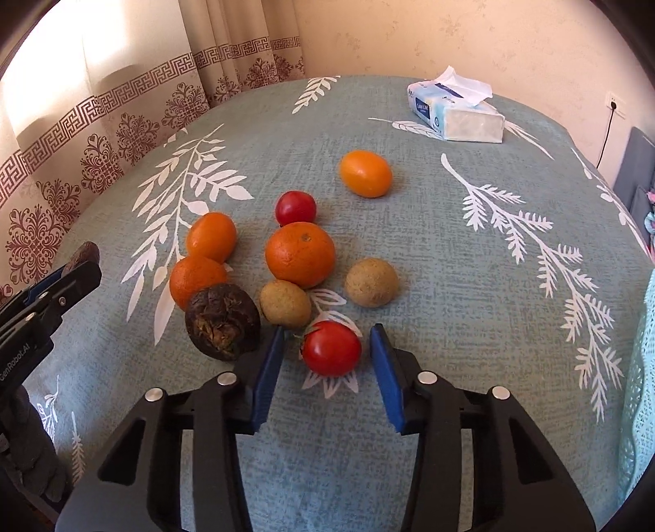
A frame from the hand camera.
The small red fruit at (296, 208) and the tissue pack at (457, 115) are 220 mm apart.
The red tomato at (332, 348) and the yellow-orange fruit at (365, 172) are 132 mm apart.
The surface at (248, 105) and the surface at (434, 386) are 530 mm apart.
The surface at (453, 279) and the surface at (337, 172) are 143 mm apart.
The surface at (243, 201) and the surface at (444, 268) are 176 mm apart.
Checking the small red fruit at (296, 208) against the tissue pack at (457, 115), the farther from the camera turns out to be the tissue pack.
